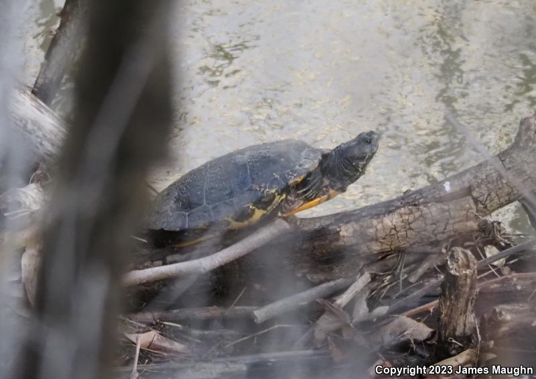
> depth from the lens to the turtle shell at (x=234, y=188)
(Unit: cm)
110.9 centimetres.
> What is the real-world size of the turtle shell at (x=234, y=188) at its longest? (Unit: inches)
8.3 inches.
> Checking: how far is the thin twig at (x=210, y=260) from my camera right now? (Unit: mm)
973 millimetres.
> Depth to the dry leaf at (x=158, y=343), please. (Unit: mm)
990 millimetres.
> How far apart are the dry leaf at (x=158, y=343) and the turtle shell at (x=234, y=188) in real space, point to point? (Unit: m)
0.206 metres.
